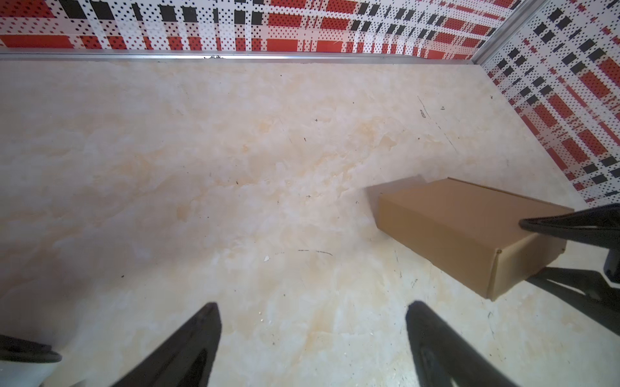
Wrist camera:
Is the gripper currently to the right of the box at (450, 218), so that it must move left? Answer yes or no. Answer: no
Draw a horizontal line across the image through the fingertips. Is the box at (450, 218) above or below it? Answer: above
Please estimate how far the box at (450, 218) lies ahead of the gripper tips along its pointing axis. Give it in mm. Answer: 141 mm
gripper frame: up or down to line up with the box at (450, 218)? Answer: down
